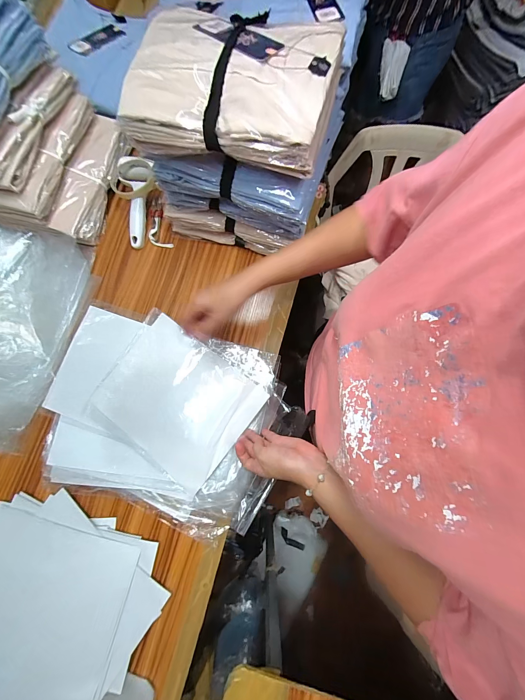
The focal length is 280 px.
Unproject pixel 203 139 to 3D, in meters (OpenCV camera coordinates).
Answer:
(-0.076, -0.271, 0.360)

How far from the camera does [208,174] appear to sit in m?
0.422

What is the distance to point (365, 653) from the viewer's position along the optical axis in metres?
1.150

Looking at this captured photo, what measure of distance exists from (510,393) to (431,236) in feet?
0.407

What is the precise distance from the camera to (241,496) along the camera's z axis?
45.8 centimetres

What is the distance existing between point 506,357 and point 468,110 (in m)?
1.451

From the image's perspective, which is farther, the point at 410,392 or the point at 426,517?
the point at 410,392

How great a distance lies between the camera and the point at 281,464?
0.359 metres

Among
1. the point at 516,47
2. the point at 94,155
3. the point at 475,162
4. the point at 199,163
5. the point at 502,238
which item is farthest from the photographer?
the point at 516,47

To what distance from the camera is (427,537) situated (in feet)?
0.591

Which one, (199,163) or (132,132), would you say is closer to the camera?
(132,132)

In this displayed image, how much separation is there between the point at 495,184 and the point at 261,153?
26.8 centimetres

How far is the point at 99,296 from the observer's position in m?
0.541

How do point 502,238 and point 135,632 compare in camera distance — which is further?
point 135,632

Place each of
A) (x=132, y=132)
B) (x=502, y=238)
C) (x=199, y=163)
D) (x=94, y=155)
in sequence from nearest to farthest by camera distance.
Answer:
1. (x=502, y=238)
2. (x=132, y=132)
3. (x=199, y=163)
4. (x=94, y=155)

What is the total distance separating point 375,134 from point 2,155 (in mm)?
821

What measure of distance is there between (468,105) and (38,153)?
4.674ft

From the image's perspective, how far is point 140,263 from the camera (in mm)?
574

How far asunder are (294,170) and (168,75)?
7.49 inches

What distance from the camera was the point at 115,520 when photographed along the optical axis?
47.3 centimetres

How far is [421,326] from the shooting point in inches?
8.41

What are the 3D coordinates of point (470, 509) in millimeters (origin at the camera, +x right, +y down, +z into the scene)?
(121, 93, 163)

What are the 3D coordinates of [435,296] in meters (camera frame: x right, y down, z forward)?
(0.128, -0.039, 0.207)
